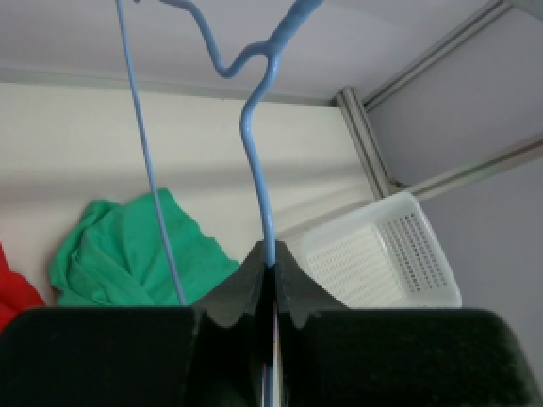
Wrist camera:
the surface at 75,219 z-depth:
45.2 centimeters.
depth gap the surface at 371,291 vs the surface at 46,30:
25.5 centimeters.
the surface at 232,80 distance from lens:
65.9 centimeters.
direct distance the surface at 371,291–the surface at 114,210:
51.5 centimeters.
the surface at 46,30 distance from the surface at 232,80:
31.2 centimeters.
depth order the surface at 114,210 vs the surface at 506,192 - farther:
The surface at 506,192.
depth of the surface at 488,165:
59.7 centimeters.
